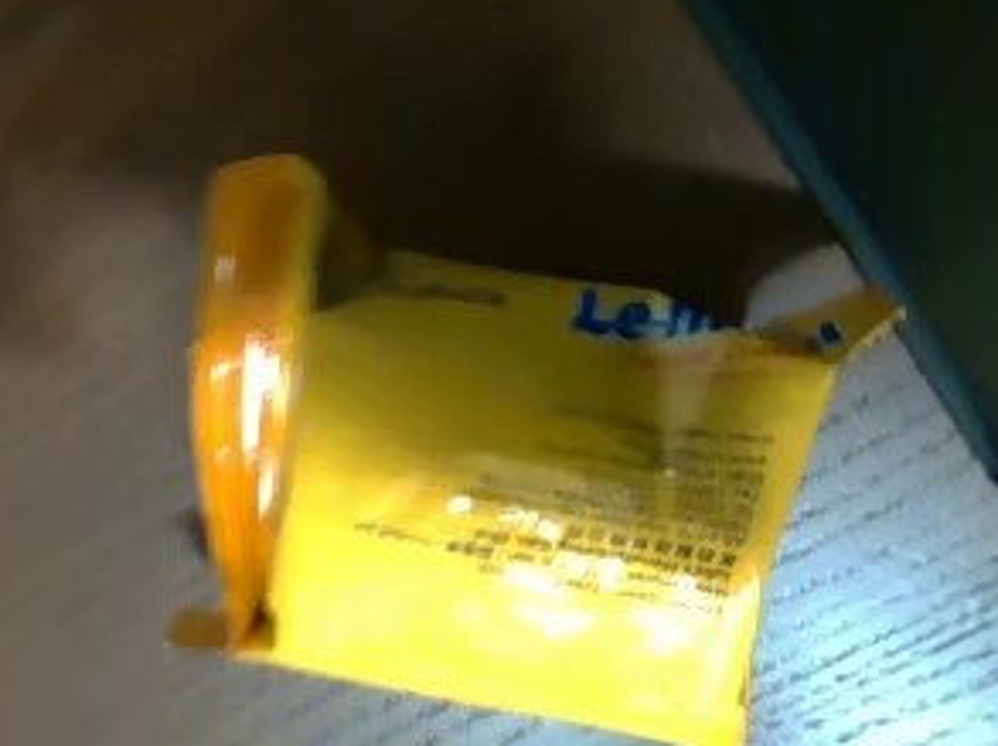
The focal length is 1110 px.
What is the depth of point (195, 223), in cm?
13.8
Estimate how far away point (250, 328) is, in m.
0.12
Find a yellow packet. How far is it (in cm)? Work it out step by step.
Position in the image: (499, 444)
Edge pixels: (194, 390), (781, 526)
Apparent size = √((781 − 194)² + (526 − 390)²) = 603 px
True size ≈ 6.4 cm
Depth = focal length × true size ÷ apparent size = 1110 × 6.4 ÷ 603 = 11.8 cm
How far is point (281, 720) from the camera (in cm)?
16.2
